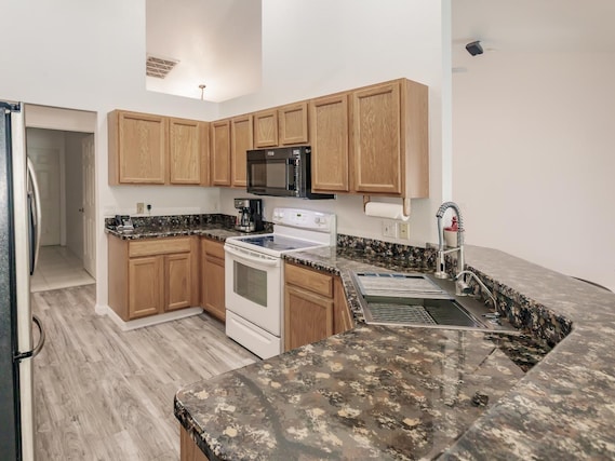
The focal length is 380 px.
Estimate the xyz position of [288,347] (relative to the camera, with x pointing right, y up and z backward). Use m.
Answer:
(-0.15, -0.88, -2.88)

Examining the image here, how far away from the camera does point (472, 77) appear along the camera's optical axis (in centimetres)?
541

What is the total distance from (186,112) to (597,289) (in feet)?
14.5

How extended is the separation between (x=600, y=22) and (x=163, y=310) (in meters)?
5.48

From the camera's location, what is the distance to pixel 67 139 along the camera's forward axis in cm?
766

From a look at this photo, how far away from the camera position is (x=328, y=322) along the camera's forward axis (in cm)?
251

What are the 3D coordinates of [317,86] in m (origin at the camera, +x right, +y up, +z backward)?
(0.09, 1.33, -3.52)

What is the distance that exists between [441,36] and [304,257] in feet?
5.81

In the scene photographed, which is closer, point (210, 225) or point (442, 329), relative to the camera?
point (442, 329)

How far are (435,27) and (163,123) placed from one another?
9.67 feet

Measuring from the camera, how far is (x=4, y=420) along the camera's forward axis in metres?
1.51

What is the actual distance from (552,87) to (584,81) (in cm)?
36

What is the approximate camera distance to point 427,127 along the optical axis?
2609mm

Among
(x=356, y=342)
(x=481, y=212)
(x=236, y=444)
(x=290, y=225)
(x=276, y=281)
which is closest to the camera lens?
(x=236, y=444)

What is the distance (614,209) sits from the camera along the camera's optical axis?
4876 millimetres

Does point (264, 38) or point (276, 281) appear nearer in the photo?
point (276, 281)

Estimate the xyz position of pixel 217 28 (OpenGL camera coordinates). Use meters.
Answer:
(-1.19, 2.69, -5.10)

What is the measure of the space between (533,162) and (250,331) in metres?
4.53

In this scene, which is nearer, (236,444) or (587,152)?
(236,444)

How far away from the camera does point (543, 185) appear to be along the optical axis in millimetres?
5171

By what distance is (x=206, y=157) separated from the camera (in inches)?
179

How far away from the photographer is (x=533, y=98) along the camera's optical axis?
5.19 meters

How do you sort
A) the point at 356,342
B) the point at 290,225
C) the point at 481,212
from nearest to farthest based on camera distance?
the point at 356,342 → the point at 290,225 → the point at 481,212
